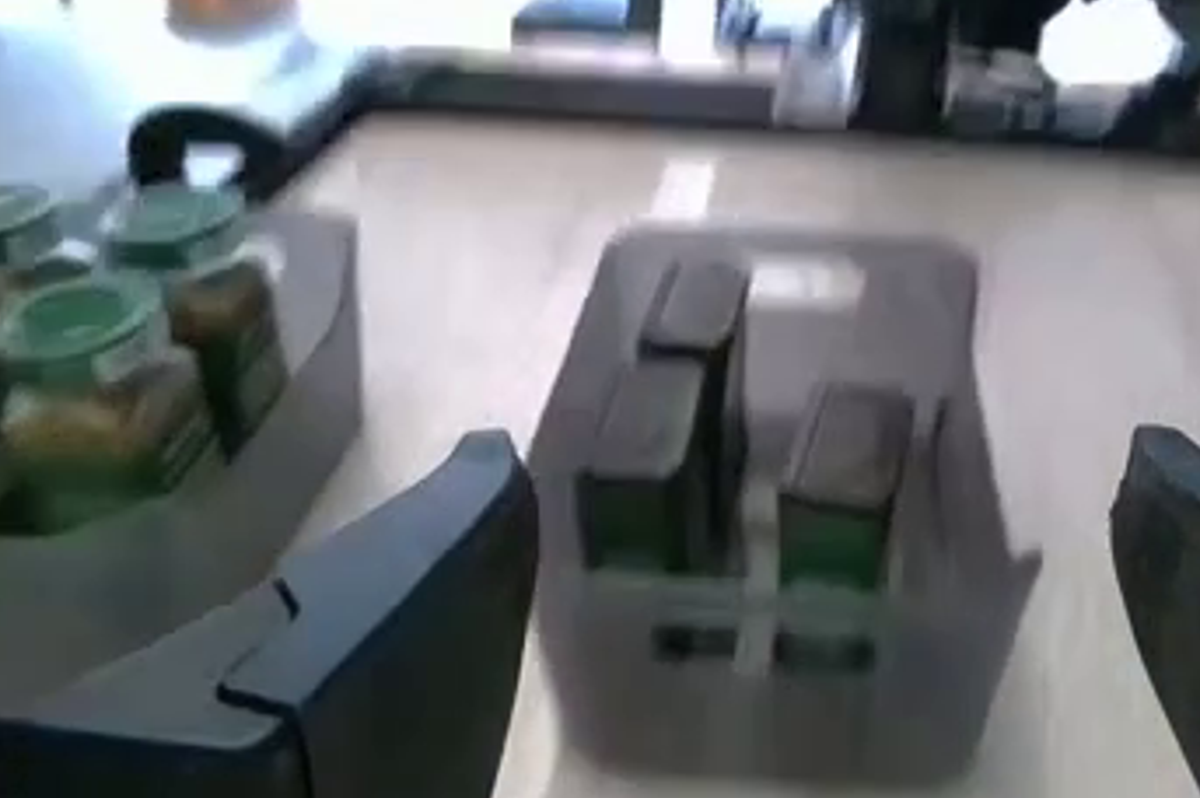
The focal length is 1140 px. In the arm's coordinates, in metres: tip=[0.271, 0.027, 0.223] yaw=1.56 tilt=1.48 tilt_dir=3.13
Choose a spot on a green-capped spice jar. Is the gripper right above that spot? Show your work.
Green-capped spice jar: at (103, 428)
Spot straight below the gripper: below the picture
Offset right in the picture ≈ -0.220 m
Offset up in the picture ≈ 0.234 m
Picture right, in the arm's axes = (cos(yaw), sin(yaw)) = (cos(1.56), sin(1.56)) = (0.011, 1.000)
Picture up, in the arm's axes = (-sin(yaw), cos(yaw)) = (-1.000, 0.011)
Move = offset right × picture right + offset up × picture up = -0.220 × (0.011, 1.000) + 0.234 × (-1.000, 0.011) = (-0.236, -0.217) m
Goal = tip + move = (0.271, 0.027) + (-0.236, -0.217) = (0.035, -0.190) m
Length of the move = √((-0.236)² + (-0.217)²) = 0.321 m
Lined up (within 0.02 m)? 0.321 ≥ 0.02, so no
